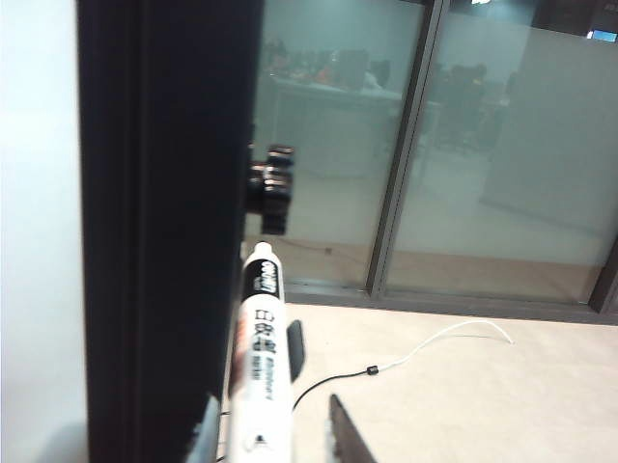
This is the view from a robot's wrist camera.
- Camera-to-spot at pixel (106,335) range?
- 10.7 cm
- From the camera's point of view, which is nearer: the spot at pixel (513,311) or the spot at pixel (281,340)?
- the spot at pixel (281,340)
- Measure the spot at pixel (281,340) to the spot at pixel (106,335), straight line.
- 4.5 cm
